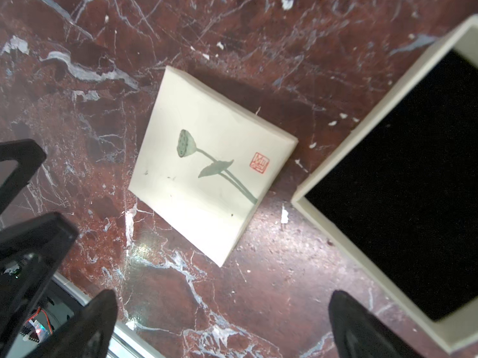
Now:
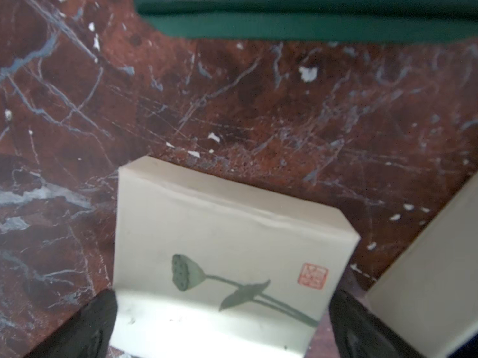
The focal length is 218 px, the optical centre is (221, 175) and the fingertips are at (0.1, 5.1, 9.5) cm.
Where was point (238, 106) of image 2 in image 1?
[239, 24]
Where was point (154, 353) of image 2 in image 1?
[152, 200]
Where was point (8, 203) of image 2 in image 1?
[91, 80]
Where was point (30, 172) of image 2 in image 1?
[109, 59]
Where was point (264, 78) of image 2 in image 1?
[258, 5]
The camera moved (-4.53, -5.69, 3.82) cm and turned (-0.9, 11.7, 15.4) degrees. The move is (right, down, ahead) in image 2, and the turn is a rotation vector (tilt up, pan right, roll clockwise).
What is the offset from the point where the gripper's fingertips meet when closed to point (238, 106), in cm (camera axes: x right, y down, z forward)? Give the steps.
In image 1: (239, 24)
Lens distortion: small
Without the rotation = (239, 24) rotated by (0.9, -11.7, -15.4) degrees = (152, 22)
Disparity in x = 152 − 238 = -86 px
Pixels from centre = 152 − 221 = -69 px
Depth = (focal length × move right − pixels from centre × move ahead) / disparity = (218 × (-4.53) − (-69) × 3.82) / (-86) = (-987.54 − (-263.58)) / (-86) = -723.96 / (-86) = 8.4 cm
Right of the camera ≈ 0.7 cm
Down from the camera ≈ -2.5 cm
From the fingertips = (right, down, depth) − fingertips = (0.7, -2.5, 8.4) − (0.1, 5.1, 9.5) = (0.6, -7.6, -1.1) cm
Would closing now pinch that exact spot? no
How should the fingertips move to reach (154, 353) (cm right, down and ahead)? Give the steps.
In image 1: (152, 200)
Lens distortion: small
Without the rotation = (152, 200) rotated by (0.9, -11.7, -15.4) degrees = (110, 224)
Disparity in y = 224 − 353 = -129 px
Pixels from centre = 224 − 175 = 49 px
Depth = (focal length × move down − pixels from centre × move ahead) / disparity = (218 × (-5.69) − 49 × 3.82) / (-129) = (-1240.42 − 187.18) / (-129) = -1427.6 / (-129) = 11.1 cm
Right of the camera ≈ -3.4 cm
Down from the camera ≈ 8.5 cm
From the fingertips = (right, down, depth) − fingertips = (-3.4, 8.5, 11.1) − (0.1, 5.1, 9.5) = (-3.5, 3.4, 1.6) cm
Would closing now pinch that exact spot? no
